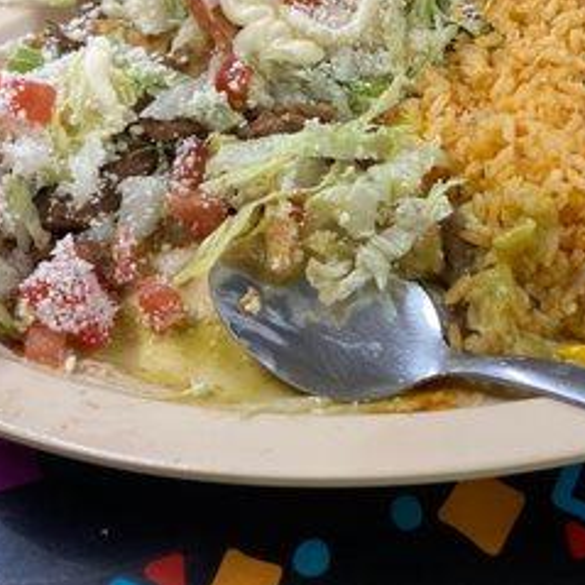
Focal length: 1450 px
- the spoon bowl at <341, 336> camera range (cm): 36.8
